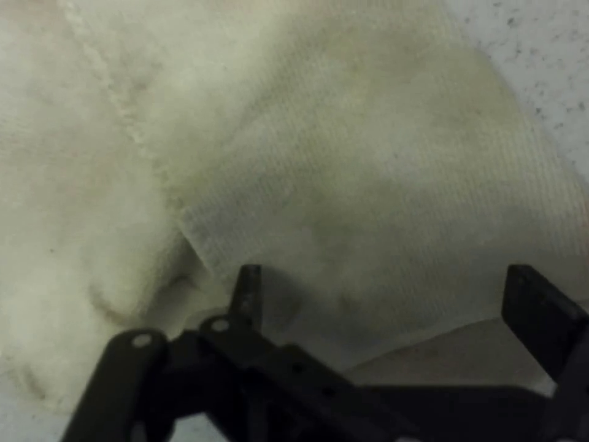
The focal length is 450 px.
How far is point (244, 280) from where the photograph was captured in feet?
0.466

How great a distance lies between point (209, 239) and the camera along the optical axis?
15.7cm

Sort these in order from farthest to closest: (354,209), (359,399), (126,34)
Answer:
(354,209) > (126,34) > (359,399)

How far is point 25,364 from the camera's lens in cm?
19.0

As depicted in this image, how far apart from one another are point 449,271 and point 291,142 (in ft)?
0.246

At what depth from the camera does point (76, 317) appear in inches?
7.07

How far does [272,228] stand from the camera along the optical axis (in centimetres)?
16.1

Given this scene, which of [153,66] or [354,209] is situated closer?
[153,66]

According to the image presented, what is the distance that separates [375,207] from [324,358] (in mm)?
67

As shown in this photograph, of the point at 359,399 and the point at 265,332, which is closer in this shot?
the point at 359,399

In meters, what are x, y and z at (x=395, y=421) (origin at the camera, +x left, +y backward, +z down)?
(-0.017, -0.075, 0.033)

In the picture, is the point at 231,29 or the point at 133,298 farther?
the point at 133,298

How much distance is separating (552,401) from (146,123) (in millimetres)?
129

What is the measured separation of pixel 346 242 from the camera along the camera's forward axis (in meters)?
0.166

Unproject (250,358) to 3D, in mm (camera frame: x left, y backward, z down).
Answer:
(10, -98, 30)

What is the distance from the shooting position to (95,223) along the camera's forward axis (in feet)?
0.551

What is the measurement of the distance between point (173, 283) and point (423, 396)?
0.111 metres

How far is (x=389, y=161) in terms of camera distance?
0.155 metres

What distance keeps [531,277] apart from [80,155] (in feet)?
0.517

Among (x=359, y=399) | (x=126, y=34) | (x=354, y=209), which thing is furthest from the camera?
(x=354, y=209)

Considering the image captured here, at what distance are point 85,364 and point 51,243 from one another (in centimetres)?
5.3

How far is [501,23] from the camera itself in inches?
5.59

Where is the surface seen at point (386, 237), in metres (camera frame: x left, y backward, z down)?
(-0.034, -0.164, 0.006)
